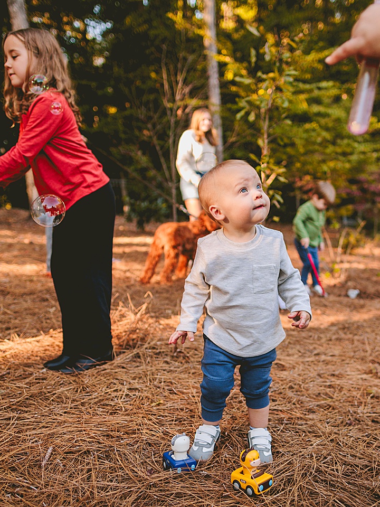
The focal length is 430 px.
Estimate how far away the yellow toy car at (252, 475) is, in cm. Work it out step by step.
Endpoints: (251, 449), (251, 496)
Physical span ≈ 20.1 cm
Span in pixels = 496 − 449 = 47 px
Distance = focal length × physical span ÷ span in pixels = 430 × 20.1 ÷ 47 = 183.9 cm
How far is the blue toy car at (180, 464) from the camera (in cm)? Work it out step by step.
Endpoints: (162, 459), (197, 465)
Physical span ≈ 15.9 cm
Span in pixels = √((197 − 162)² + (465 − 459)²) = 36 px
Distance = focal length × physical span ÷ span in pixels = 430 × 15.9 ÷ 36 = 189.9 cm
